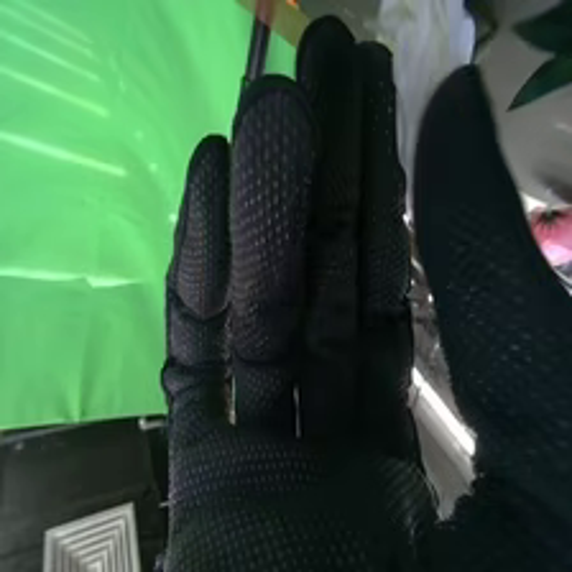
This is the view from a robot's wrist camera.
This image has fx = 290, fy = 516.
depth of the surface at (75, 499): 1.975 m
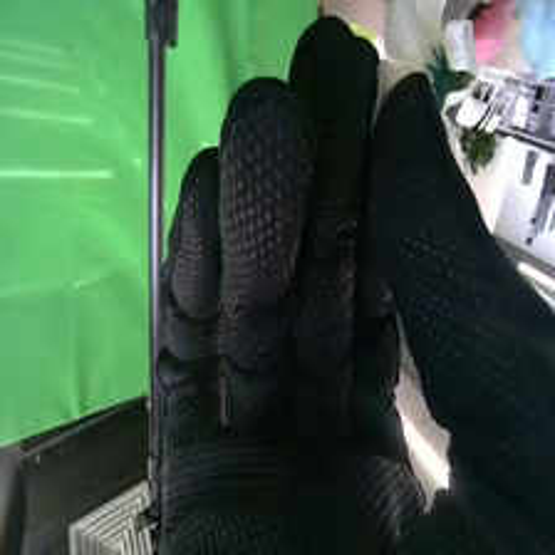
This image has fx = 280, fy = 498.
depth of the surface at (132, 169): 1.100 m
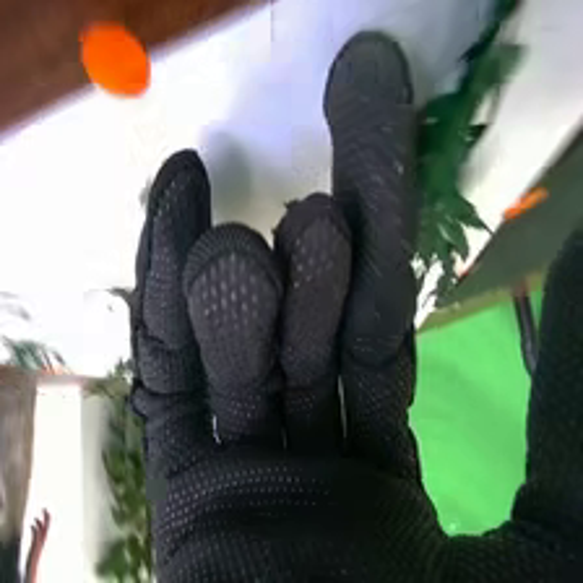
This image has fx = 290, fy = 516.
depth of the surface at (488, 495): 1.167 m
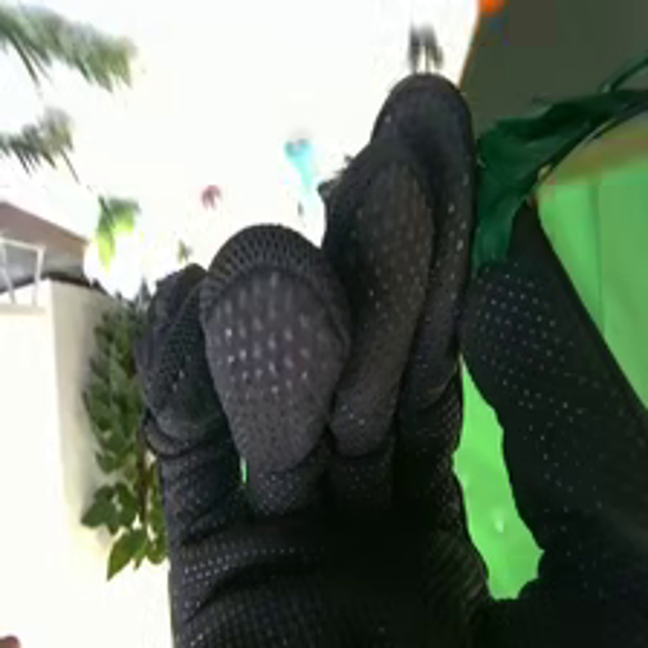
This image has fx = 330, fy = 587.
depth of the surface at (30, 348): 2.256 m
